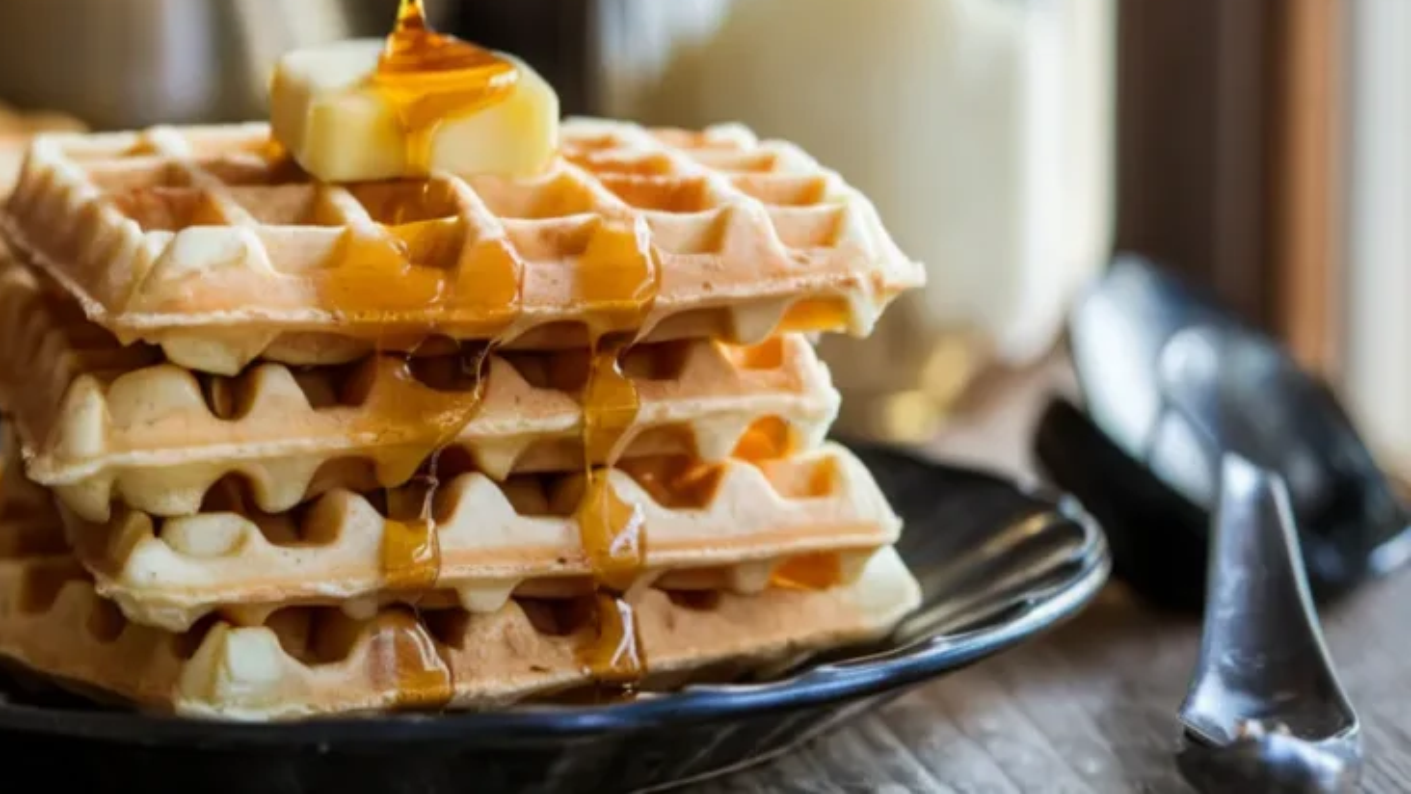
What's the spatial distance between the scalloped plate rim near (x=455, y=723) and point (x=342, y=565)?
1.4 in
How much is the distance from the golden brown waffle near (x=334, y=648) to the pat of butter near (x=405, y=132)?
2.8 in
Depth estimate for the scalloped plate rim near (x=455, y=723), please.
21.8 in
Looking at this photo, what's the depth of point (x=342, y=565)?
22.9 in
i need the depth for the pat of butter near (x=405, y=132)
23.7 in
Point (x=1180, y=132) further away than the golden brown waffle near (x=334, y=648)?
Yep
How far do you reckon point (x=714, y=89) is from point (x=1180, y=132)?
5.9 in
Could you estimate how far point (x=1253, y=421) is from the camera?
28.0 in
